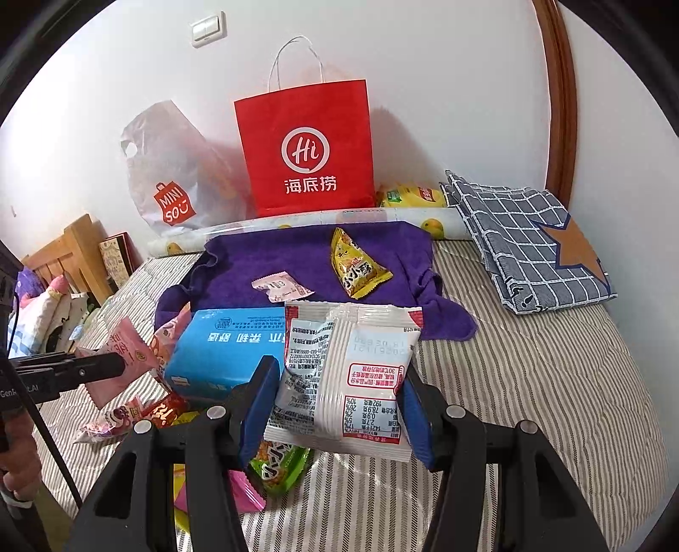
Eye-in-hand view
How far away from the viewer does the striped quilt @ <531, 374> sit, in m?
about 0.204 m

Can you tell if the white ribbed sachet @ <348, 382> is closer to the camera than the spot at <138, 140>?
yes

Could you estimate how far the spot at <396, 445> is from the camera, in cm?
about 9.8 cm

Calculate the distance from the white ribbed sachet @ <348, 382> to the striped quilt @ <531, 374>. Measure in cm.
about 22.6 cm

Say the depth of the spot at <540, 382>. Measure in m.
about 0.194 m

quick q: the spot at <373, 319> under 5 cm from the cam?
no

